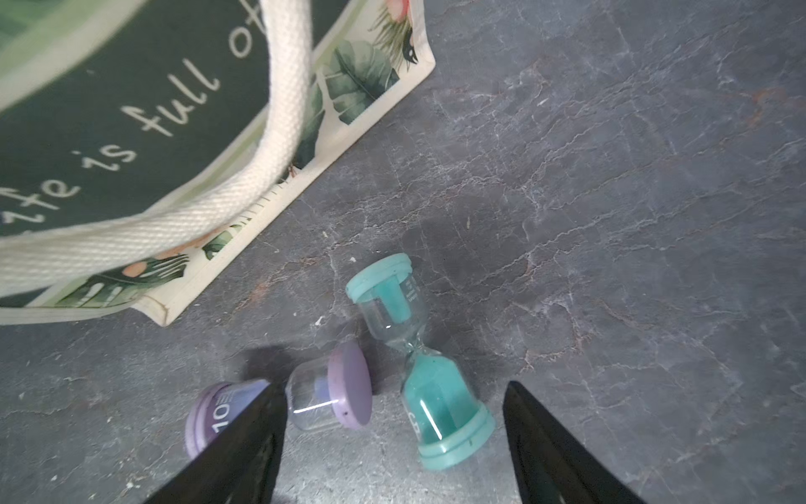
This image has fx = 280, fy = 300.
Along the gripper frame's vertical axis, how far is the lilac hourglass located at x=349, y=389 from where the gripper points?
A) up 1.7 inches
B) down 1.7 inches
B

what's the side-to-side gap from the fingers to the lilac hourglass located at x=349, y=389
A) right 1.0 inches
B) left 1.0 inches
B

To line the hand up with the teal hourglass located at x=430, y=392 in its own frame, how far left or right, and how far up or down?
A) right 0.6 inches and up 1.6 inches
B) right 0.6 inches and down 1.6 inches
B

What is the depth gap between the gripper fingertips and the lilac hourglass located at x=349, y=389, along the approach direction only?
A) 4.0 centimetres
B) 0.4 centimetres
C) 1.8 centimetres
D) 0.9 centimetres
A

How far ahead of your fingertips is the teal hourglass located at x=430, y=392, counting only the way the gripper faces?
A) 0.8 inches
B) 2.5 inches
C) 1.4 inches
C

